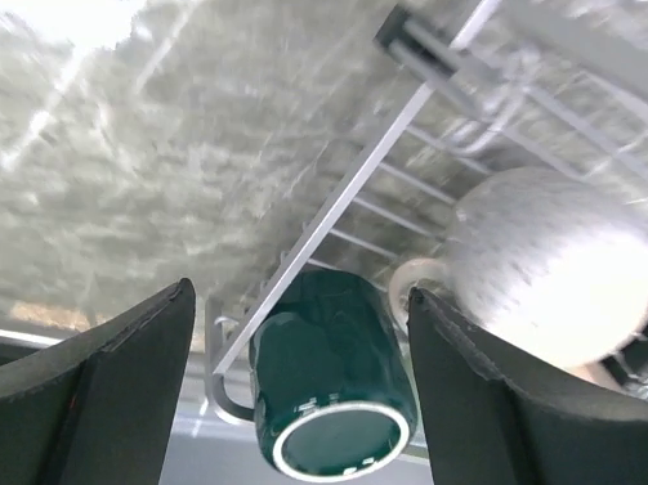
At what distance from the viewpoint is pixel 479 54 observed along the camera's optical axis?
282mm

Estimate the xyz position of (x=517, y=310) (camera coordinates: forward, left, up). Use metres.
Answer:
(0.230, -0.088, -0.031)

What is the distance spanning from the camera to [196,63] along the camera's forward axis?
259mm

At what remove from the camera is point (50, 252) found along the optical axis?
31.2 centimetres

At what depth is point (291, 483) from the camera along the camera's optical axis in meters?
0.518

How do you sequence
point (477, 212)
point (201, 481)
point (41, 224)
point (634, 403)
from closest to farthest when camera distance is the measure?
point (634, 403)
point (477, 212)
point (41, 224)
point (201, 481)

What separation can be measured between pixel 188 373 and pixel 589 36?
35.0cm

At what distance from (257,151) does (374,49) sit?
0.285ft

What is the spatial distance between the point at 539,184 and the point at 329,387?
0.142m

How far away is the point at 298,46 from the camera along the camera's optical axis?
0.860 feet

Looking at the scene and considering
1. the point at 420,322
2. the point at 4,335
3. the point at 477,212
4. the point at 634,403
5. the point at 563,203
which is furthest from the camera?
the point at 4,335

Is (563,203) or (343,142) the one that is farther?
(343,142)

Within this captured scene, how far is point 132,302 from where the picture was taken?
1.136 feet

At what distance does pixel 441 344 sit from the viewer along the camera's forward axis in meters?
0.110

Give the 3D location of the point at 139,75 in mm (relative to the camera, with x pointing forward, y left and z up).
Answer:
(257, 95, 86)

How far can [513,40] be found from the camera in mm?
280

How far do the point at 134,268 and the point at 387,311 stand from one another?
16.6cm

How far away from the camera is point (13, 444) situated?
6.4 centimetres

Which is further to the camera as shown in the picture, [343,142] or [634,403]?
[343,142]

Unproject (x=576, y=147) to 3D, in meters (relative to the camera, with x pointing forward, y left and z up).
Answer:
(0.331, -0.167, 0.063)

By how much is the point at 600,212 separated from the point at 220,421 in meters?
0.344

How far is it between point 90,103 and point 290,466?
0.215 metres

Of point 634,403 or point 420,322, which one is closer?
point 634,403
